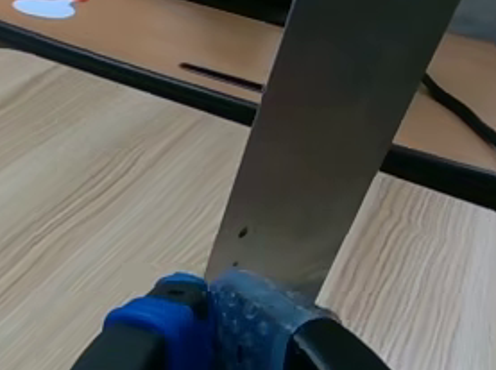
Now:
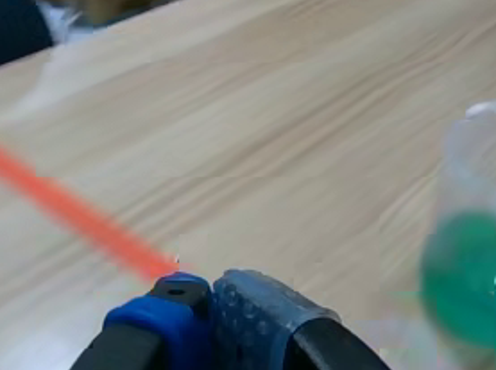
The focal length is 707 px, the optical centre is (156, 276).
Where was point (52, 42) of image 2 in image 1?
out of view
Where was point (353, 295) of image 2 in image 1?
out of view
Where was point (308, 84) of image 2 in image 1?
out of view
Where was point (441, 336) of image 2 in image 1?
out of view
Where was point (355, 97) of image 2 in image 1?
[9, 260]
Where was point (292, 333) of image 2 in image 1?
on the gripper
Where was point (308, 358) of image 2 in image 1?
on the gripper
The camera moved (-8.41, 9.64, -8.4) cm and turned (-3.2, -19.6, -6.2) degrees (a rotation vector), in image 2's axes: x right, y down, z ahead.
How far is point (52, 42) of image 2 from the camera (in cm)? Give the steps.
Same point in image 1: out of view, so can't triangulate
Depth by eye: about 58.4 cm
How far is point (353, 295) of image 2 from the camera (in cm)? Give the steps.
Same point in image 1: out of view, so can't triangulate
Depth by eye: about 35.6 cm
